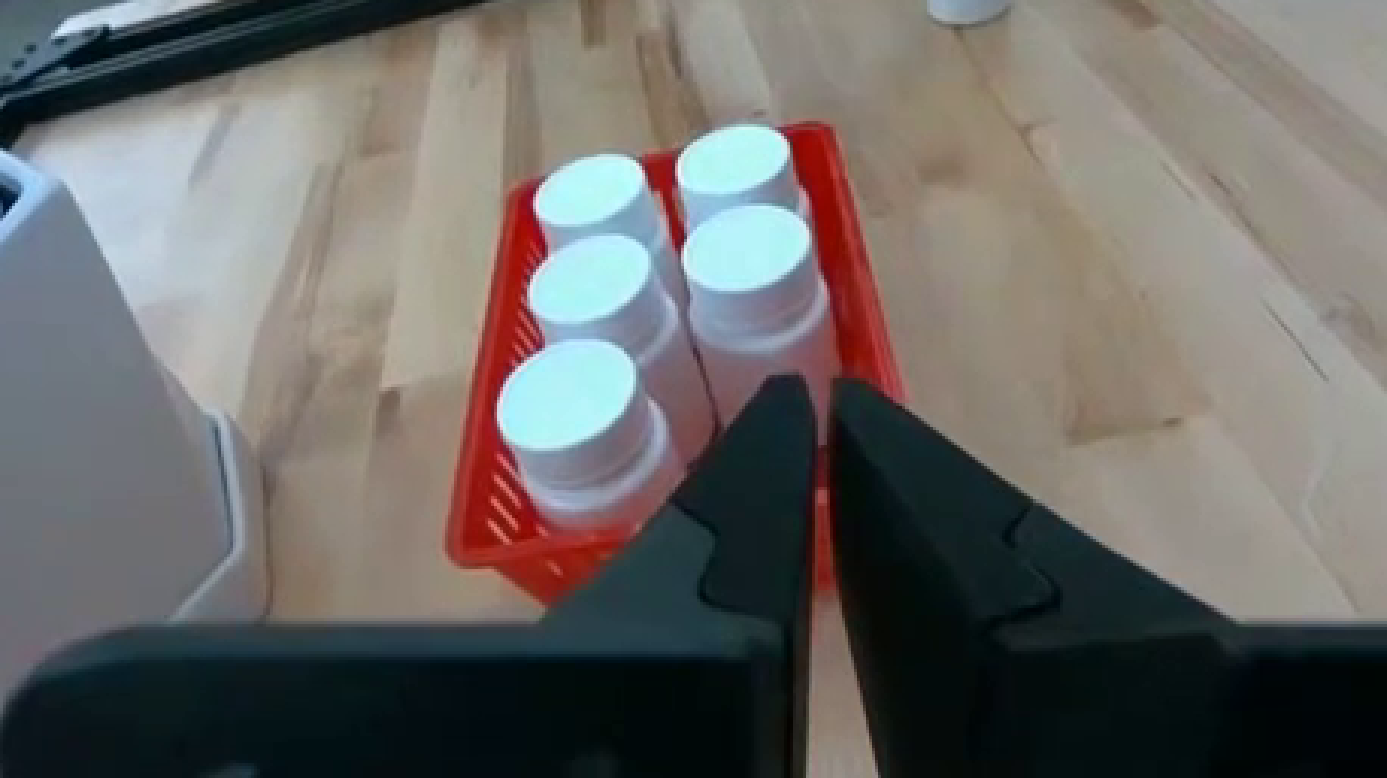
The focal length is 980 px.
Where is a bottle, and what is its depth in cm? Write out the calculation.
Location: (595, 298)
Edge pixels: (551, 254), (708, 393)
Span in the image = √((708 − 551)² + (393 − 254)²) = 210 px
Physical span ≈ 6.0 cm
Distance = focal length × physical span ÷ span in the image = 980 × 6.0 ÷ 210 = 28.0 cm
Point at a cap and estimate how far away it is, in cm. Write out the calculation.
Location: (576, 416)
Edge pixels: (507, 441), (641, 385)
Span in the image = √((641 − 507)² + (441 − 385)²) = 145 px
Physical span ≈ 3.4 cm
Distance = focal length × physical span ÷ span in the image = 980 × 3.4 ÷ 145 = 23.0 cm
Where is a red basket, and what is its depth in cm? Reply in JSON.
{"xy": [501, 540], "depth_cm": 24.4}
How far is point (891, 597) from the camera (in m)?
0.076
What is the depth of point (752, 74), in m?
0.478
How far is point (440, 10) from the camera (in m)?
0.609
